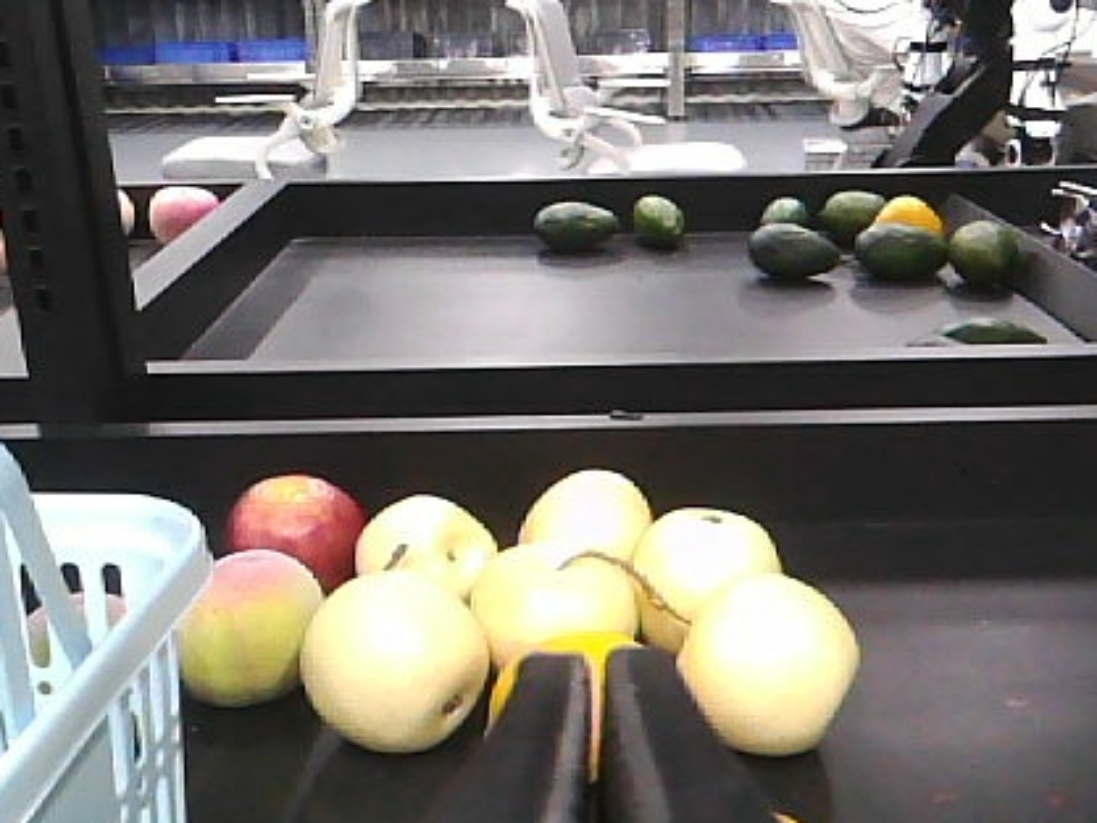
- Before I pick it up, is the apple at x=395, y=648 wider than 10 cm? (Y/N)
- N
